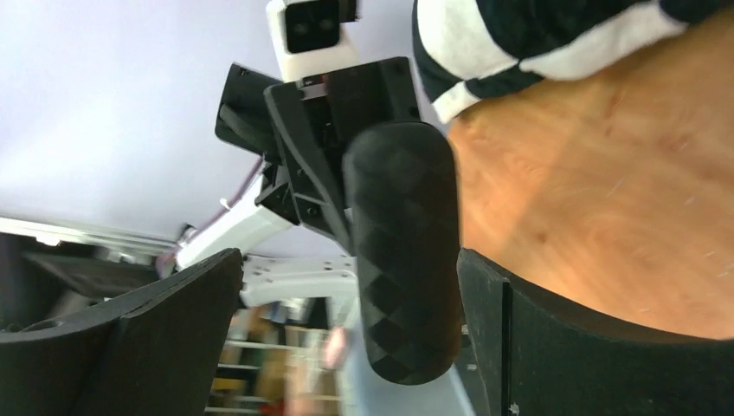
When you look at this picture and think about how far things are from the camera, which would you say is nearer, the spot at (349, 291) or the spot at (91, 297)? the spot at (349, 291)
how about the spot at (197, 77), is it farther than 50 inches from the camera no
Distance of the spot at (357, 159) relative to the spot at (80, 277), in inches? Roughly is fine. 32 inches
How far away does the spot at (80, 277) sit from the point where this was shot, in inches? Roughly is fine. 29 inches
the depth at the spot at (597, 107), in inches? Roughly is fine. 16 inches
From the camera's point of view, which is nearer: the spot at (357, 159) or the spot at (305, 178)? the spot at (357, 159)
